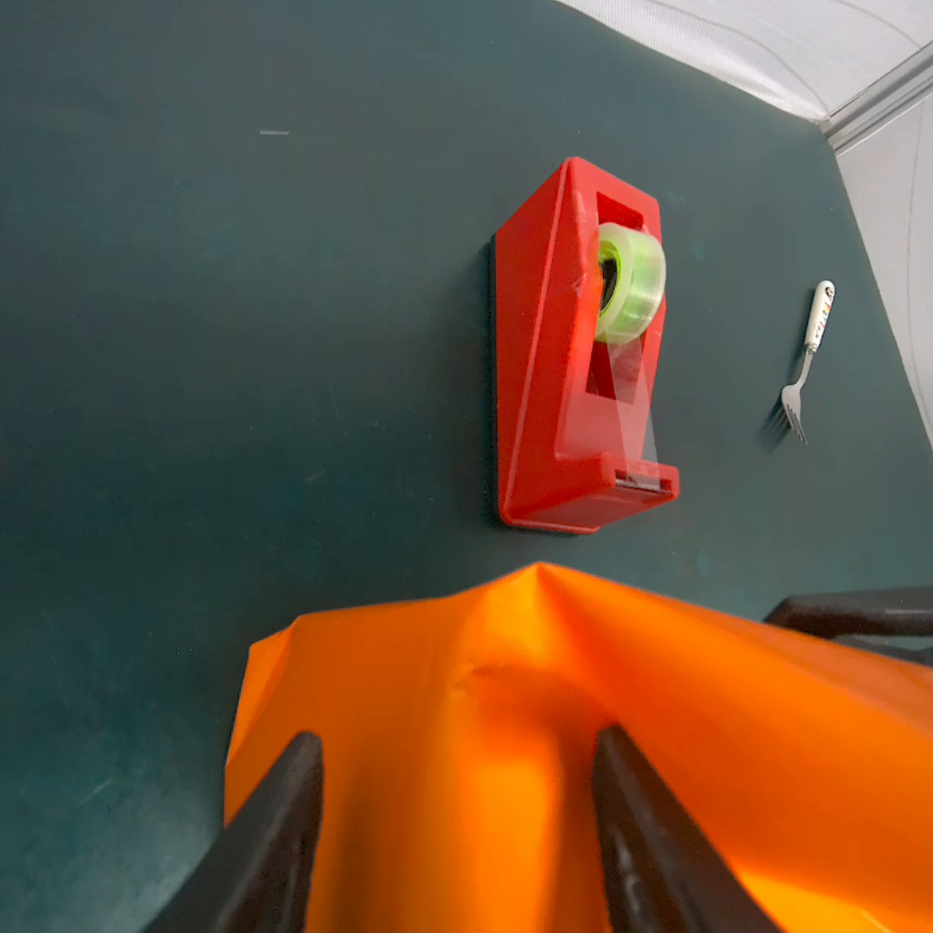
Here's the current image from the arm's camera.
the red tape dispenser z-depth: 23.1 cm
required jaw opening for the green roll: 2.5 cm
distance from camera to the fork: 40.7 cm
